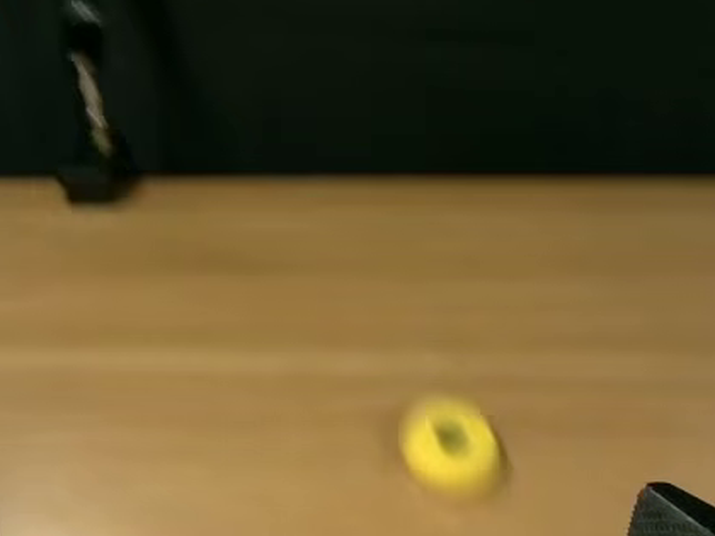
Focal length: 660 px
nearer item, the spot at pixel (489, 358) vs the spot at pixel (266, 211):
spot at pixel (489, 358)
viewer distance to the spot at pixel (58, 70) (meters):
0.611
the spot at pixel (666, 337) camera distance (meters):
0.435
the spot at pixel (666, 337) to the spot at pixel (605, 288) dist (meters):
0.055
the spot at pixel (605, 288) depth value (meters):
0.475
